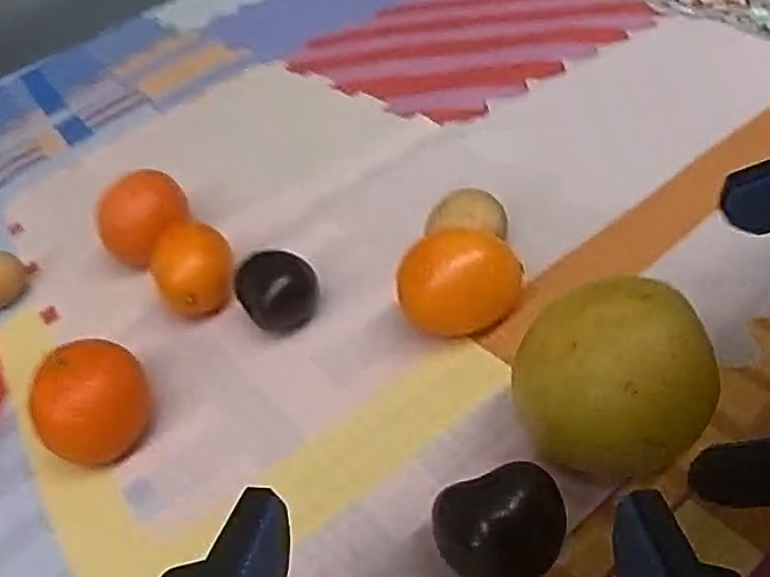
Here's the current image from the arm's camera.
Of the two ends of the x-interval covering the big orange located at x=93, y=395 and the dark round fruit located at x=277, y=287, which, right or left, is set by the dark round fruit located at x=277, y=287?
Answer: right
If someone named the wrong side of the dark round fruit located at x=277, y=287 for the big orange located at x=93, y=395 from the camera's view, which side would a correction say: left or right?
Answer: left
